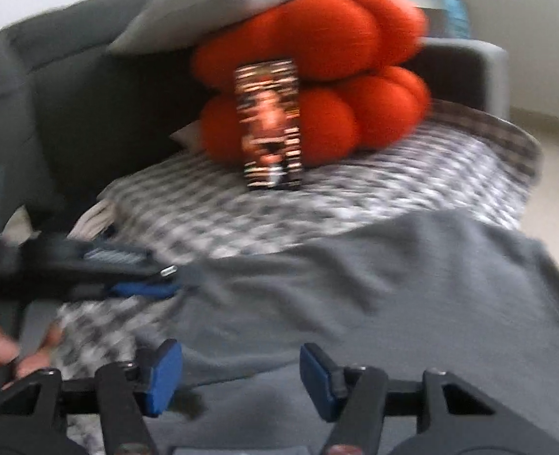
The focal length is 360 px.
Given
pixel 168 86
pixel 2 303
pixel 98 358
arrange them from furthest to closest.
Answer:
pixel 168 86, pixel 98 358, pixel 2 303

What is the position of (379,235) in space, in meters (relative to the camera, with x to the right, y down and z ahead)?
(0.081, 0.005, 0.286)

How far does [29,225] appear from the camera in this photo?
44.2 centimetres

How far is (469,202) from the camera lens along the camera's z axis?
1.318ft

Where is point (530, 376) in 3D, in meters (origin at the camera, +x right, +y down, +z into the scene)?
(0.144, 0.077, 0.155)

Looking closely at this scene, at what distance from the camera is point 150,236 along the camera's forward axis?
1.335 ft

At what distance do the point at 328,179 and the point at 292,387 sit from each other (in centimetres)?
30.9

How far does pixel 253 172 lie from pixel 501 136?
0.428m

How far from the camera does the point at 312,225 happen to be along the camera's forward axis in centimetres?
36.5

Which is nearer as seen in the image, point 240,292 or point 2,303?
point 2,303

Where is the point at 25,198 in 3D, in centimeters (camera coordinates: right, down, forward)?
(-42.9, -6.1, 51.0)

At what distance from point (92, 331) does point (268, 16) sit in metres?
0.414

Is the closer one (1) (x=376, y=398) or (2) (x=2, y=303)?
(1) (x=376, y=398)

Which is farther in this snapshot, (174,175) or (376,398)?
(174,175)

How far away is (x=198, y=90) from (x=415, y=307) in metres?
0.569

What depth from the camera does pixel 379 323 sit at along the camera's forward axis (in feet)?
0.717

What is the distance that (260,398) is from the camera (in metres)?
0.176

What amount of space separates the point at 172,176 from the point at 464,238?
17.08 inches

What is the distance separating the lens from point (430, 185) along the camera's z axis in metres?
0.418

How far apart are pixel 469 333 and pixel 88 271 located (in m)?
0.226

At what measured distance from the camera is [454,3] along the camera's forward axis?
1320 mm

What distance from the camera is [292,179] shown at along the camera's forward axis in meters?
0.449

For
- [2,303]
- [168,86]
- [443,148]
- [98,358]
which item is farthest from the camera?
[168,86]
